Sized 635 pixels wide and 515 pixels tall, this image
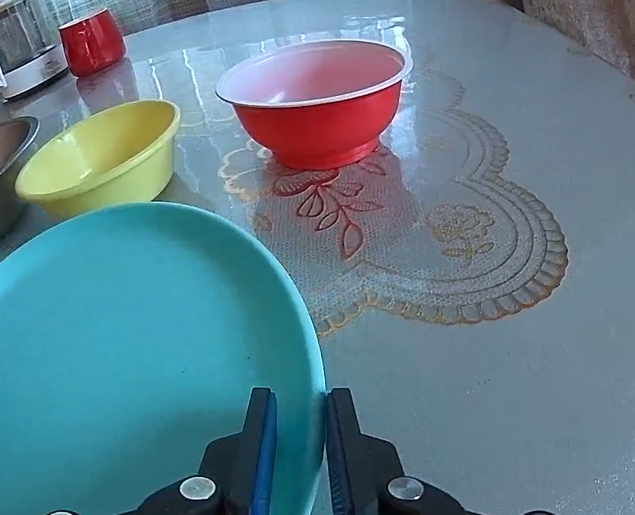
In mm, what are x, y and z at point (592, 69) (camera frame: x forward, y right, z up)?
(349, 266, 184)

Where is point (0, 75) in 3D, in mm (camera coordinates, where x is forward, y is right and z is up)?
(556, -511, 306)

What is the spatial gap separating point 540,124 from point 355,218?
161 mm

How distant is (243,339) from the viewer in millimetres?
157

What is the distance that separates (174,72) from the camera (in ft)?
1.55

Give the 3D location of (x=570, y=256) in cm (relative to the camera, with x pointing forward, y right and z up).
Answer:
(18.6, 11.7, 0.2)

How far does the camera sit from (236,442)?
0.09m

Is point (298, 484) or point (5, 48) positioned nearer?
point (298, 484)

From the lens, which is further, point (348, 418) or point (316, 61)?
point (316, 61)

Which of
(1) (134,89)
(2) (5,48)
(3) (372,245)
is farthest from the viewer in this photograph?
(2) (5,48)

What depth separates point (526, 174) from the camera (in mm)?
234

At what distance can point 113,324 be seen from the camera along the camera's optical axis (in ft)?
0.56

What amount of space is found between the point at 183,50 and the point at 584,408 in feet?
1.97

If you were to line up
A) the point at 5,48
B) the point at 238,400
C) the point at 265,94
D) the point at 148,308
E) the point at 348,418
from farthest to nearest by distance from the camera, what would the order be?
the point at 5,48 → the point at 265,94 → the point at 148,308 → the point at 238,400 → the point at 348,418

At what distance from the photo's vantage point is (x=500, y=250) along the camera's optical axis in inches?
7.65

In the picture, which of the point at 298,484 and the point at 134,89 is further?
the point at 134,89

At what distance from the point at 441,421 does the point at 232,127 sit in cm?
26.3

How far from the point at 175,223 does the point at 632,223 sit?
0.757 feet

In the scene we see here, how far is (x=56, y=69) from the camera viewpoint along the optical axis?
61.4cm

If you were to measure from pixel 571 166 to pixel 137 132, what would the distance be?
28.8cm

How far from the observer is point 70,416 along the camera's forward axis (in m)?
0.15

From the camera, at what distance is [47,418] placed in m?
0.15

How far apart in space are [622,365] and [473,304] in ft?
0.22
